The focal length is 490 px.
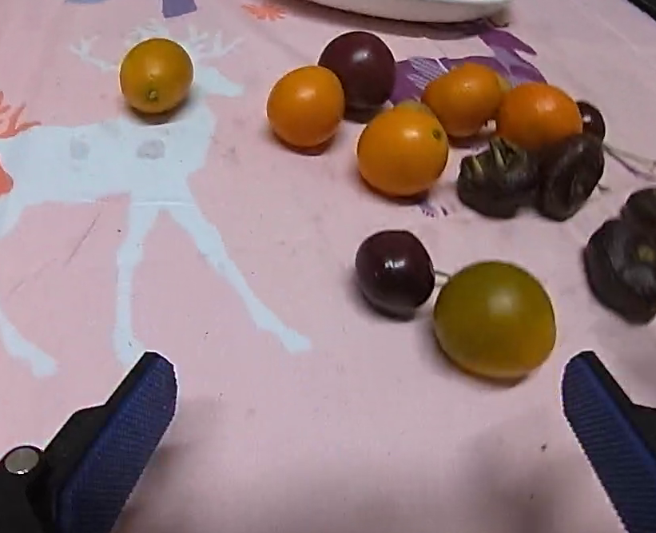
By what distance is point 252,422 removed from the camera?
141mm

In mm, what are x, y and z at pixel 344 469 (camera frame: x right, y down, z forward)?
(4, 59, 134)

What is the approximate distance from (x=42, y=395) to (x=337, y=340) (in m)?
0.099

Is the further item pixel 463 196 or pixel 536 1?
pixel 536 1

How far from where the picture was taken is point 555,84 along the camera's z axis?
0.990ft

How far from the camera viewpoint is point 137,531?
0.114 m

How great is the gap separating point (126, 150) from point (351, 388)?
5.63 inches

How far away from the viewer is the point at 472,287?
14.4cm

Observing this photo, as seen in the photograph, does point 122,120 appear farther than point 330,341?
Yes

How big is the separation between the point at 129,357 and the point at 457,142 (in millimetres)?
185

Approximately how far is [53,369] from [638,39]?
0.552 metres

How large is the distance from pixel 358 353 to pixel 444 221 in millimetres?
74

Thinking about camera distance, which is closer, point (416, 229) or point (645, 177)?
point (416, 229)

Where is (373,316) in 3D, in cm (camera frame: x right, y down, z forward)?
(1.6, 1.7, 16.9)

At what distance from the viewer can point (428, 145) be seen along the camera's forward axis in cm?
18.7

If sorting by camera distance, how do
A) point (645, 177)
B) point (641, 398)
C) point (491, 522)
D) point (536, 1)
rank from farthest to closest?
point (536, 1), point (645, 177), point (641, 398), point (491, 522)

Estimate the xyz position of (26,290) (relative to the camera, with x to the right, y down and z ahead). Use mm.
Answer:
(-109, 11, 154)

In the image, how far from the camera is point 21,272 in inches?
6.19

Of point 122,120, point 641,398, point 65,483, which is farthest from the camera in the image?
point 122,120

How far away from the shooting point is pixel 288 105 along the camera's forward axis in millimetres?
204

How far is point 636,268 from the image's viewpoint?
17.1 centimetres

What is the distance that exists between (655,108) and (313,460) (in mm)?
358

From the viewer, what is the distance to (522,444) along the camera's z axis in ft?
0.467
